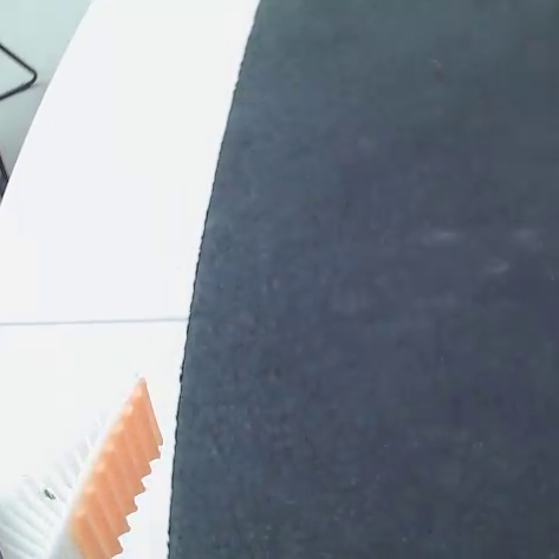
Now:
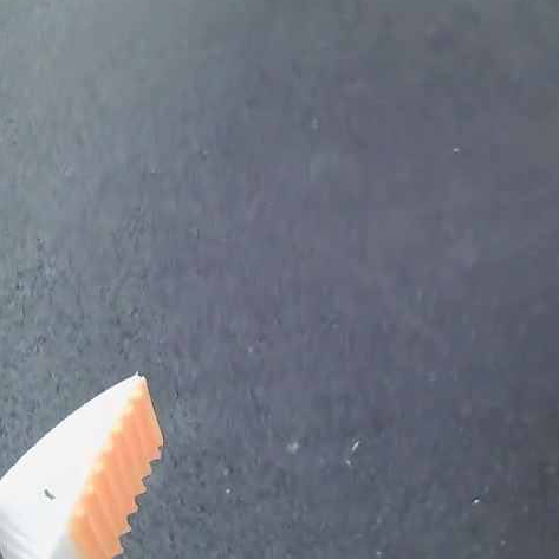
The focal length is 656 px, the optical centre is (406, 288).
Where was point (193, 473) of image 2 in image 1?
[530, 266]
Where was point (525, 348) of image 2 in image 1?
out of view
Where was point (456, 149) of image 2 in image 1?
out of view
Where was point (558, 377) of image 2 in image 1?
out of view
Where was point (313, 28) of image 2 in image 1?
out of view
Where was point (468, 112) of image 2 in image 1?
out of view
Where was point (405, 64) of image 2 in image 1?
out of view
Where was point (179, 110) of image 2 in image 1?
[511, 73]
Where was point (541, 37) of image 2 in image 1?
out of view
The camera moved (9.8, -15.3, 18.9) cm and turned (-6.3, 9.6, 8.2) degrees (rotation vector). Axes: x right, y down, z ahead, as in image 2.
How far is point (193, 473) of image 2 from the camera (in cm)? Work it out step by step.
Match in image 1: (530, 266)
Lens distortion: too large to triangulate
Estimated depth ≈ 26.3 cm
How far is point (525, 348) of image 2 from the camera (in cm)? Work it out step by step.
Match in image 1: out of view, so can't triangulate
Estimated depth ≈ 28.7 cm
